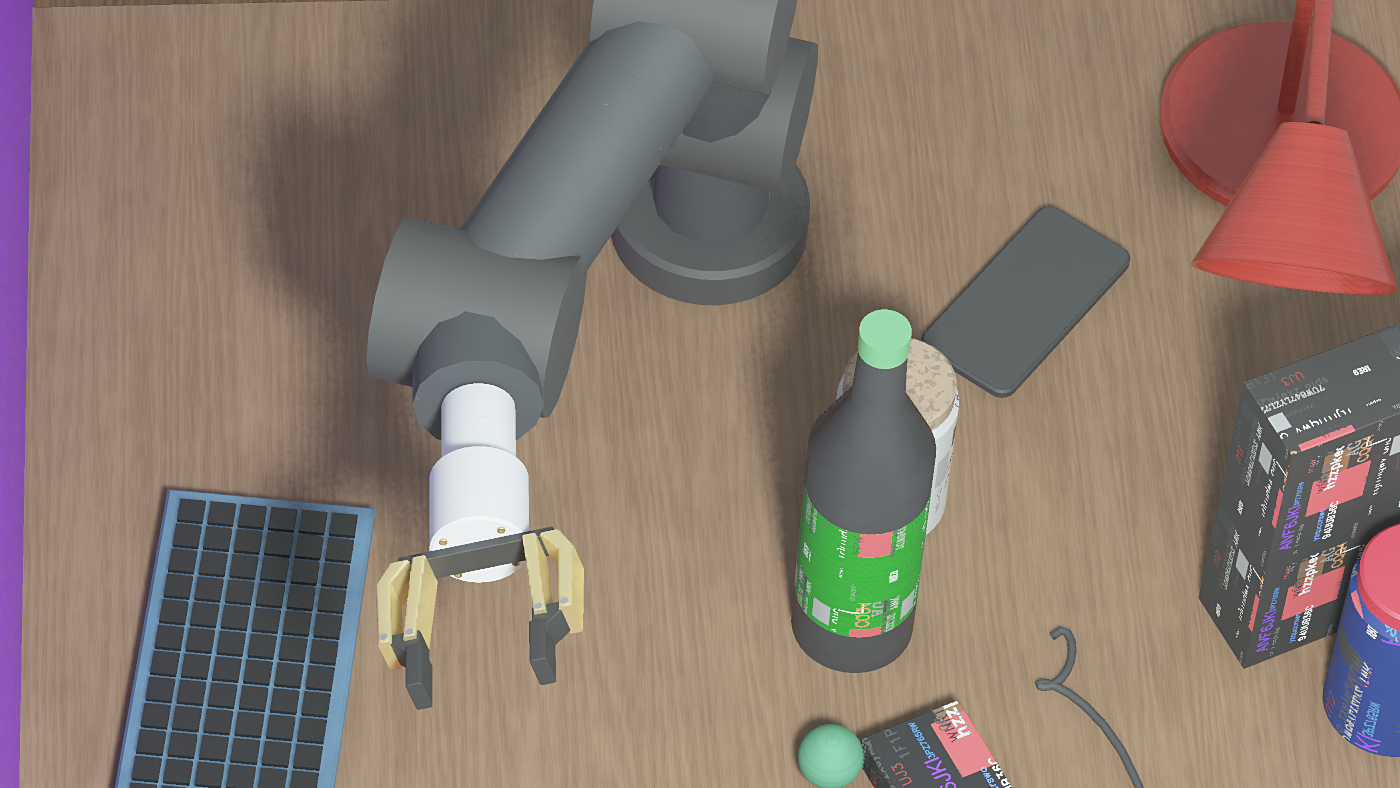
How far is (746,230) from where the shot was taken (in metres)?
3.390

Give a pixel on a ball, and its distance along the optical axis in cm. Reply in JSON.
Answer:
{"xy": [830, 756], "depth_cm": 315.9}

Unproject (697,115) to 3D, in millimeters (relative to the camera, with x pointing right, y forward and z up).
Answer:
(-2, 3241, 172)

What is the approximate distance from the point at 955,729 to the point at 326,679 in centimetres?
38.3

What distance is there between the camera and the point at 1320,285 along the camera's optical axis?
3.181 m

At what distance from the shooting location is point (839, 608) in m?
3.185

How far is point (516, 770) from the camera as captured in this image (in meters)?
3.188

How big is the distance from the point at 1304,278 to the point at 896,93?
1.399 ft

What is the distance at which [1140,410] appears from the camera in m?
3.366

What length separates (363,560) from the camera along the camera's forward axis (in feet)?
10.685

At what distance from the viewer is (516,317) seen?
3.046 meters

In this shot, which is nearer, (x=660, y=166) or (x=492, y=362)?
(x=492, y=362)

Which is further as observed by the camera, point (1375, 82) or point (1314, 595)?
point (1375, 82)

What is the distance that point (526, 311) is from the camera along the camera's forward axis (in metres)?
3.047

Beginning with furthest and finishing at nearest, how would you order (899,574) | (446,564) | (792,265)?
1. (792,265)
2. (899,574)
3. (446,564)

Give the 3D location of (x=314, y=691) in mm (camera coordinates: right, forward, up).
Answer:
(-234, 3199, -181)

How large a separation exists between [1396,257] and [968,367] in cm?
30.4

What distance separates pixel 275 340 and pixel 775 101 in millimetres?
364

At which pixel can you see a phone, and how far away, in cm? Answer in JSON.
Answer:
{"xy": [1026, 301], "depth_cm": 340.4}
